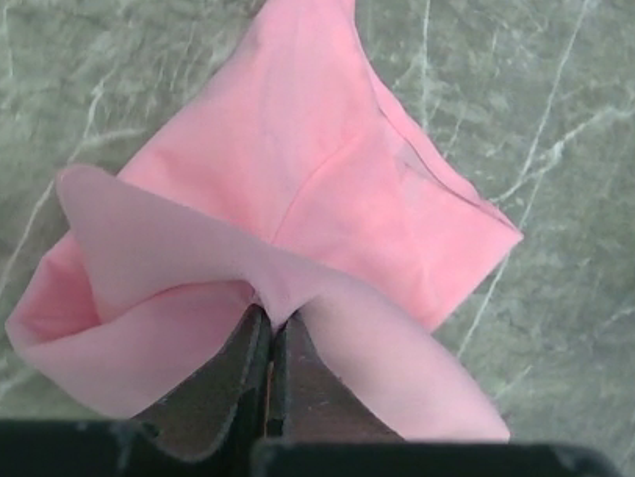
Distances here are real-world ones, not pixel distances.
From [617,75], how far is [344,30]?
11.23 inches

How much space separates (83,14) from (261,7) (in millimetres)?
90

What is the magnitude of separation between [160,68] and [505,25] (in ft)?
0.816

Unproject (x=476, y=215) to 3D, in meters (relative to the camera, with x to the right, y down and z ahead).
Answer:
(0.104, -0.015, 0.403)

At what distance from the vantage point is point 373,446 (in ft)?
0.109

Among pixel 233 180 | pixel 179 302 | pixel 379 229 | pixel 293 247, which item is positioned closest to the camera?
pixel 179 302

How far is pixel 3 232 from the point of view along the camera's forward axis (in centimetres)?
25.5

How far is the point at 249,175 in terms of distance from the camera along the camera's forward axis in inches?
12.26

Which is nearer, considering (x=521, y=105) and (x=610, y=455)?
(x=521, y=105)

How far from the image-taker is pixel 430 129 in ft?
1.277

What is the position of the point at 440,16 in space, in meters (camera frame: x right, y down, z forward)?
(0.076, -0.138, 0.382)

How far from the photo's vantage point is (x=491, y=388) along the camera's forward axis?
1.504 ft

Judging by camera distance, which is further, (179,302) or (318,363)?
(179,302)

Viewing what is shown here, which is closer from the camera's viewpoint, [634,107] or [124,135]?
[124,135]

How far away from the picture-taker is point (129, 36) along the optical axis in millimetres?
275

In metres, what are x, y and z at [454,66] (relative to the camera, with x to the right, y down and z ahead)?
(0.087, -0.110, 0.394)

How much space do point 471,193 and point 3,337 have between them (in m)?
0.288

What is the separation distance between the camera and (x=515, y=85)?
0.430 meters

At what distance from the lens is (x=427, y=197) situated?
0.384 m

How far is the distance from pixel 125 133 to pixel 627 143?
429mm

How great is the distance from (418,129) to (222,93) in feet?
0.437

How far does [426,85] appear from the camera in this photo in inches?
15.07

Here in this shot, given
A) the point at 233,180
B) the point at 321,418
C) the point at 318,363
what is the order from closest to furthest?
the point at 321,418
the point at 318,363
the point at 233,180
